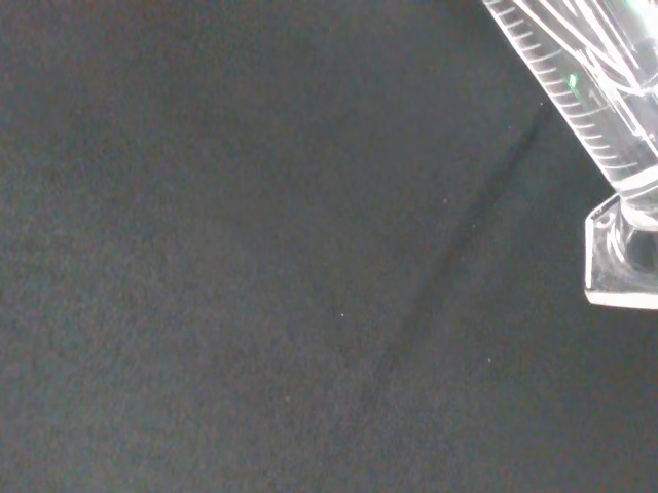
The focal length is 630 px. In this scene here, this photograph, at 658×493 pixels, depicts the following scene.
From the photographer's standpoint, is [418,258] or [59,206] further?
[418,258]

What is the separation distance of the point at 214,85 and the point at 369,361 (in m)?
0.13

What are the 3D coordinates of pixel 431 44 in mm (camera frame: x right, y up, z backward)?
(42, 86, -268)

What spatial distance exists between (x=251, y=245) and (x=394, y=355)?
79 mm

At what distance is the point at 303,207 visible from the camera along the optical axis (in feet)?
0.87

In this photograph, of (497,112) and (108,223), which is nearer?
(108,223)

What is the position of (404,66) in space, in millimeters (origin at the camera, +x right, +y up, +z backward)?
(31, 77, -267)

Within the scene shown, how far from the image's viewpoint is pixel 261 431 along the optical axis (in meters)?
0.27

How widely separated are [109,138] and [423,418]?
0.584ft

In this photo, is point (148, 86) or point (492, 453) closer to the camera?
point (148, 86)

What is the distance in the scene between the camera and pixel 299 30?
0.850 ft

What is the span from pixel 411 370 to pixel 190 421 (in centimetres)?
9.7

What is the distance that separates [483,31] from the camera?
10.68 inches

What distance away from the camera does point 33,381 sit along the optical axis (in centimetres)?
25.2

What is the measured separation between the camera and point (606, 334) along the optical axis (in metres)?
0.29

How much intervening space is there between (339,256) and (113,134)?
10.4cm

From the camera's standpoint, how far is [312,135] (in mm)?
263

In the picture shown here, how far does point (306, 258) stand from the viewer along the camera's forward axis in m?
0.27

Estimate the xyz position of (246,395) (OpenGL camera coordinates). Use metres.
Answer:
(-0.036, -0.063, -0.267)

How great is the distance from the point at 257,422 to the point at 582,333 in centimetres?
15.2

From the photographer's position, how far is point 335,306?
0.27 metres
